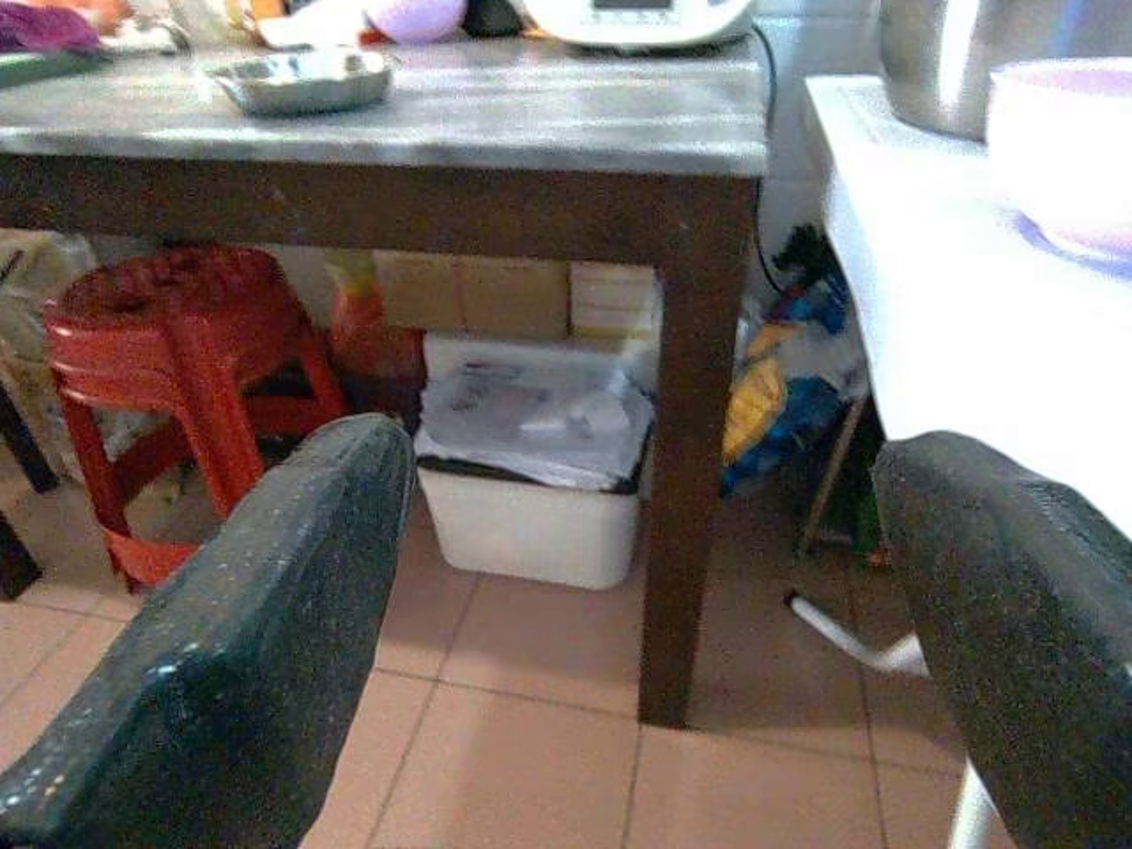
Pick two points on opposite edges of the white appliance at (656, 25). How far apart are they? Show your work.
Physical size ≈ 23.7 cm
Edges: (538, 25), (749, 25)
Size in pixels = 749 − 538 = 211 px
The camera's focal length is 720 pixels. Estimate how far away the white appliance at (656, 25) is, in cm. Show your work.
Distance from the camera = focal length × physical size / size in pixels = 720 × 23.7 / 211 = 80.9 cm
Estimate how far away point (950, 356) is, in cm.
24.3
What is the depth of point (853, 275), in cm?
40.6
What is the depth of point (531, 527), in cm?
101.9
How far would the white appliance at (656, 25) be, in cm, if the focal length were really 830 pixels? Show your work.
Distance from the camera = focal length × physical size / size in pixels = 830 × 23.7 / 211 = 93.2 cm
